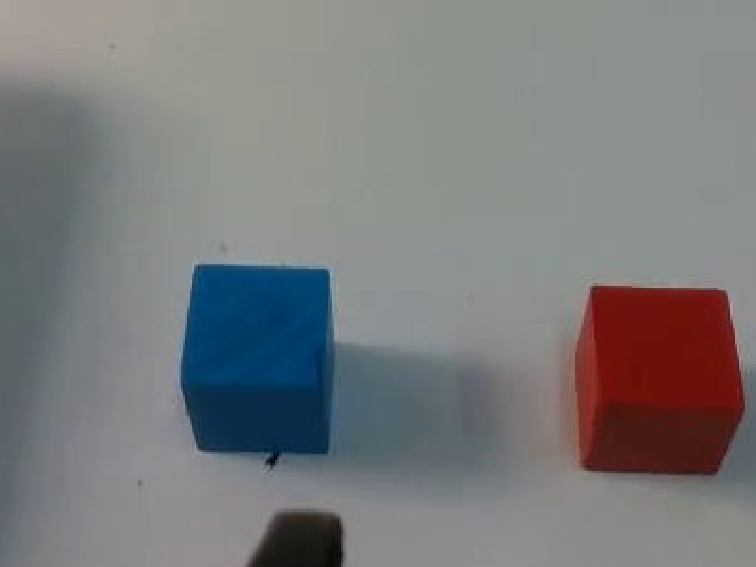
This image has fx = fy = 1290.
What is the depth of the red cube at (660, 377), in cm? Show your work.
Actual size ≈ 6.4 cm
Endpoints: (660, 288), (660, 474)
Size in pixels = 474 - 288 = 186 px
Distance from the camera = focal length · actual size / size in pixels = 1290 · 6.4 / 186 = 44.4 cm
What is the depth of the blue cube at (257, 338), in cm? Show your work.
Actual size ≈ 6.4 cm
Endpoints: (254, 452), (259, 267)
Size in pixels = √((259 - 254)² + (452 - 267)²) = 185 px
Distance from the camera = focal length · actual size / size in pixels = 1290 · 6.4 / 185 = 44.6 cm
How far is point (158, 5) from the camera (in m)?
0.588
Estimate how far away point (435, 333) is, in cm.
48.6
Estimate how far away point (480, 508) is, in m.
0.444
